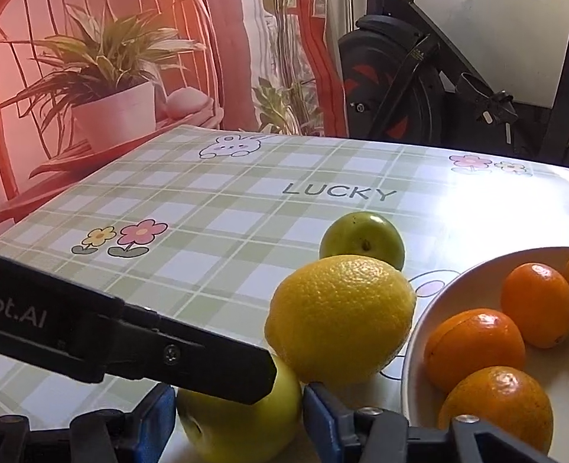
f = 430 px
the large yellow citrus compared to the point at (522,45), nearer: The large yellow citrus
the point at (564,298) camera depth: 0.166 m
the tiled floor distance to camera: Not in this picture
